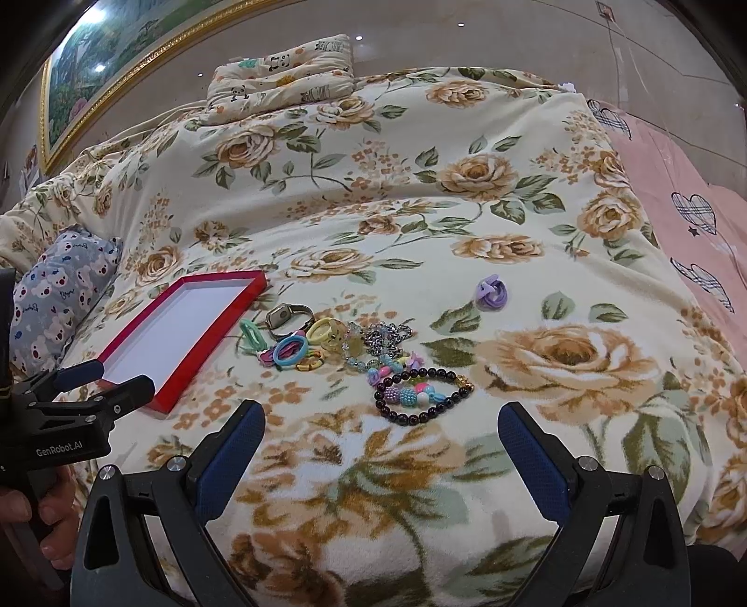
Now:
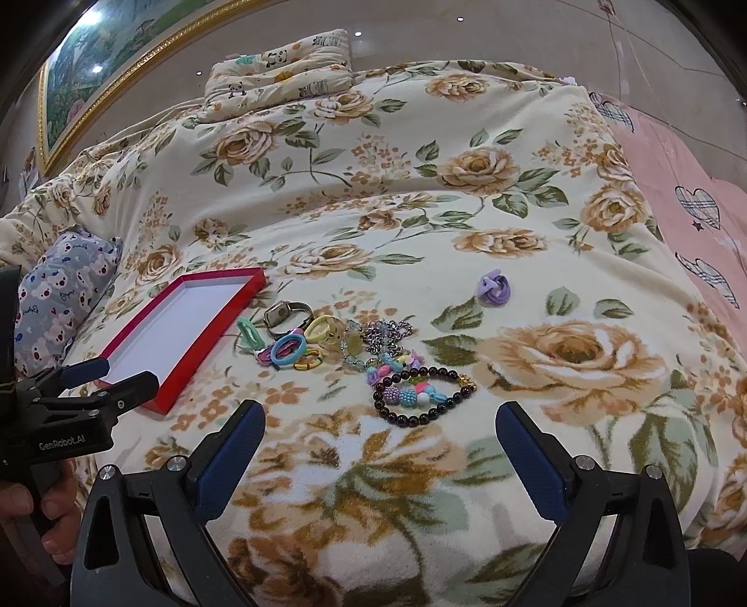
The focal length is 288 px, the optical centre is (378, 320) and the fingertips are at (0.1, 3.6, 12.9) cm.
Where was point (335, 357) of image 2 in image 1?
[337, 359]
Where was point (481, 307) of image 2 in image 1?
[479, 311]
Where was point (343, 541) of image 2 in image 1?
[346, 535]
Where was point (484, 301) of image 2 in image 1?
[481, 305]
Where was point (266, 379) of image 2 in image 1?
[269, 379]
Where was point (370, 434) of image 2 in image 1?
[372, 432]
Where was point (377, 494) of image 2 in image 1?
[380, 489]
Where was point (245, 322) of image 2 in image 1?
[248, 323]
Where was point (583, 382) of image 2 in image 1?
[578, 383]
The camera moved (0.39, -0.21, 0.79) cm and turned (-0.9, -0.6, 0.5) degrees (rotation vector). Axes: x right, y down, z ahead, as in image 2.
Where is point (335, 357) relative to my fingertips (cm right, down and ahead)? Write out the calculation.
Match in image 1: (337, 359)
Lens distortion: small
Corrected for the turn = (337, 359) rotated by (0.9, 0.6, -0.5) degrees = (340, 355)
Shift in x = 340 − 335 = 5 px, too small to triangulate
Estimated depth ≈ 27.1 cm
Right of the camera = (x − centre x) × depth ÷ focal length = (335 − 378) × 27.1 ÷ 288 = -4.0 cm
Down from the camera = (y − centre y) × depth ÷ focal length = (357 − 320) × 27.1 ÷ 288 = 3.5 cm
From the fingertips = (right, down, depth) − fingertips = (-4.0, 3.5, 27.1) − (0.1, 3.6, 12.9) = (-4.1, -0.1, 14.2) cm
Between the fingers? no
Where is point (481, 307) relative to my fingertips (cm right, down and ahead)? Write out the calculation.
Match in image 1: (479, 311)
Lens distortion: small
Corrected for the turn = (479, 311) rotated by (0.9, 0.6, -0.5) degrees = (482, 306)
Shift in x = 482 − 481 = 1 px, too small to triangulate
Estimated depth ≈ 29.2 cm
Right of the camera ≈ 10.9 cm
Down from the camera ≈ -1.3 cm
From the fingertips = (right, down, depth) − fingertips = (10.9, -1.3, 29.2) − (0.1, 3.6, 12.9) = (10.8, -4.9, 16.3) cm
Between the fingers? no
